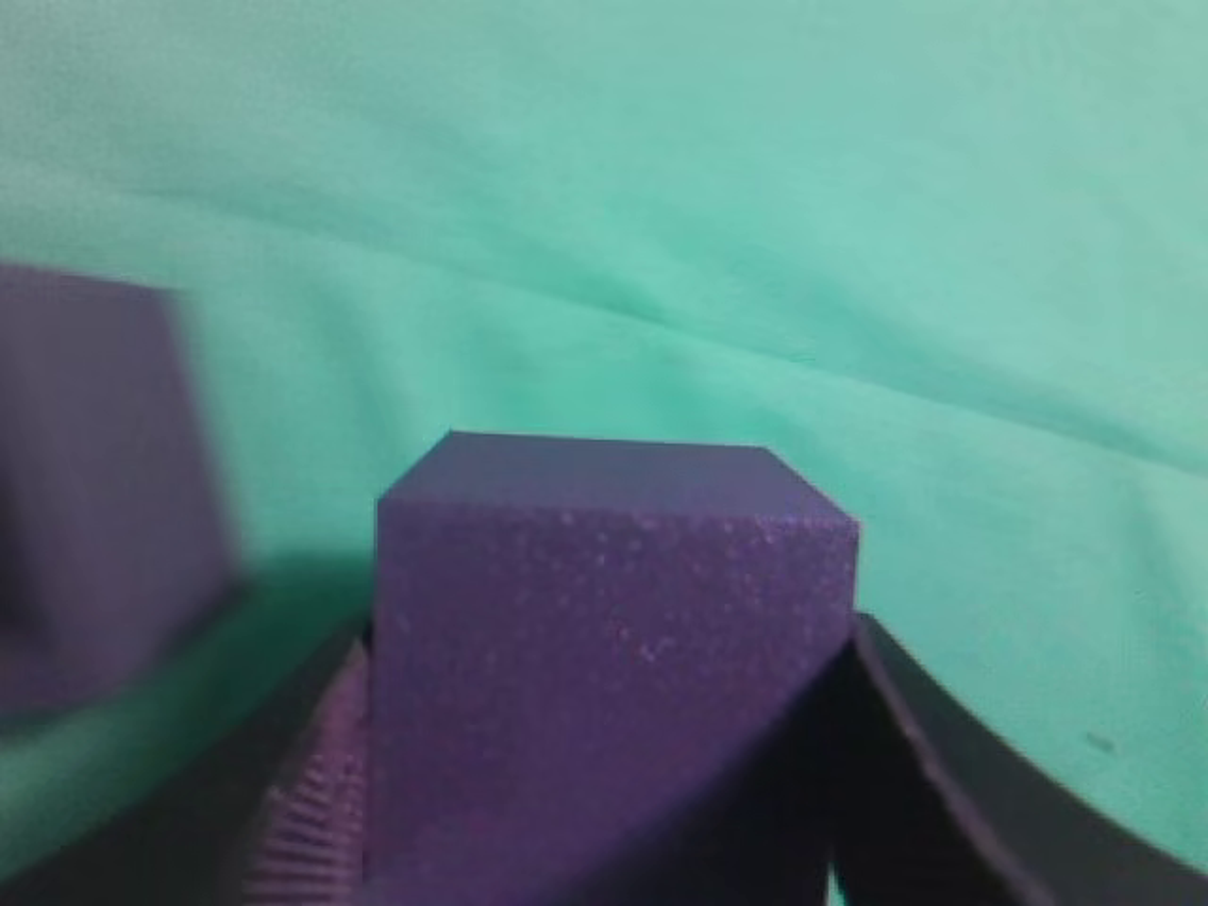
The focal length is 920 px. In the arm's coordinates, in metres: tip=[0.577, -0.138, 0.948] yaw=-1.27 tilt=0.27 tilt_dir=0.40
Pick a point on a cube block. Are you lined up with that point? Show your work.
Cube block: pixel (604, 644)
Going straight down, the gripper lands at: (599, 613)
Offset right in the picture ≈ 0.000 m
Offset up in the picture ≈ 0.001 m
Picture right, in the arm's axes = (cos(yaw), sin(yaw)) = (cos(-1.27), sin(-1.27)) = (0.296, -0.955)
Picture up, in the arm's axes = (-sin(yaw), cos(yaw)) = (0.955, 0.296)
Move = offset right × picture right + offset up × picture up = 0.000 × (0.296, -0.955) + 0.001 × (0.955, 0.296) = (0.001, 0.000) m
Target = tip + move = (0.577, -0.138) + (0.001, 0.000) = (0.578, -0.138) m
Length of the move = √(0.001² + 0.000²) = 0.001 m
Lined up (within 0.02 m)? 0.001 < 0.02, so yes
